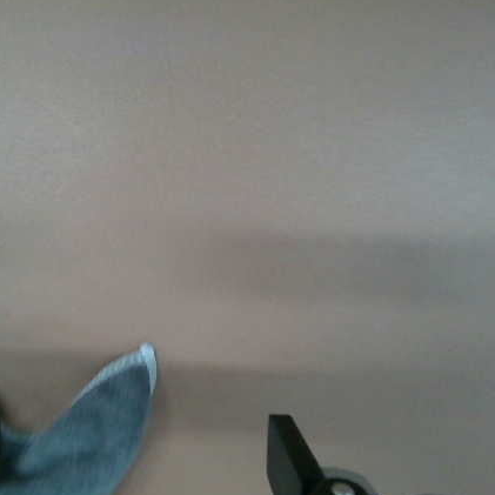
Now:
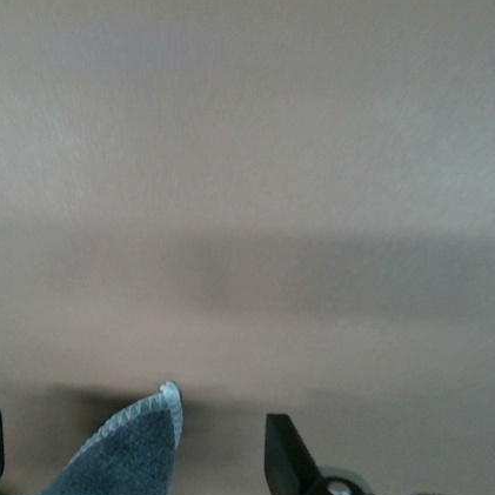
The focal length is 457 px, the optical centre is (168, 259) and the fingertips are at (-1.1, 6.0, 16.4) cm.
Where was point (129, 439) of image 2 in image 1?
[116, 385]
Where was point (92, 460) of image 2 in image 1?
[87, 401]
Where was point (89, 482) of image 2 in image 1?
[85, 417]
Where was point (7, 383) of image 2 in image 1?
[22, 344]
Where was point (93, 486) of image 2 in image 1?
[88, 420]
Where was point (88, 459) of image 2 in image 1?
[85, 400]
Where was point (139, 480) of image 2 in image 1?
[123, 415]
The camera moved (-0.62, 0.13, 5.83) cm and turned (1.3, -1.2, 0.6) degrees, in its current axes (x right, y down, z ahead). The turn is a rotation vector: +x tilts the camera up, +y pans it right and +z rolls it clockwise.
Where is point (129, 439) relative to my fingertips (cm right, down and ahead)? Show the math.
Same point in image 1: (116, 385)
Lens distortion: small
Without the rotation = (116, 385) rotated by (-1.3, 1.2, -0.6) degrees = (127, 396)
Shift in y = 396 - 439 = -43 px
Pixels from centre = 396 - 259 = 137 px
Depth = (focal length × move down - pixels from centre × move ahead) / shift = (457 × 0.13 - 137 × 5.83) / (-43) = (59.41 - 798.71) / (-43) = -739.3 / (-43) = 17.2 cm
Right of the camera = (x - centre x) × depth / focal length = (129 - 168) × 17.2 / 457 = -1.5 cm
Down from the camera = (y - centre y) × depth / focal length = (439 - 259) × 17.2 / 457 = 6.8 cm
Offset = (right, down, depth) - fingertips = (-1.5, 6.8, 17.2) - (-1.1, 6.0, 16.4) = (-0.4, 0.8, 0.8) cm
Between the fingers? maybe
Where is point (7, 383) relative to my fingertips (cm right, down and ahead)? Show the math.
Same point in image 1: (22, 344)
Lens distortion: small
Without the rotation = (22, 344) rotated by (-1.3, 1.2, -0.6) degrees = (33, 356)
Shift in y = 356 - 383 = -27 px
Pixels from centre = 356 - 259 = 97 px
Depth = (focal length × move down - pixels from centre × move ahead) / shift = (457 × 0.13 - 97 × 5.83) / (-27) = (59.41 - 565.51) / (-27) = -506.1 / (-27) = 18.7 cm
Right of the camera = (x - centre x) × depth / focal length = (7 - 168) × 18.7 / 457 = -6.6 cm
Down from the camera = (y - centre y) × depth / focal length = (383 - 259) × 18.7 / 457 = 5.1 cm
Offset = (right, down, depth) - fingertips = (-6.6, 5.1, 18.7) - (-1.1, 6.0, 16.4) = (-5.5, -0.9, 2.3) cm
Between the fingers? no
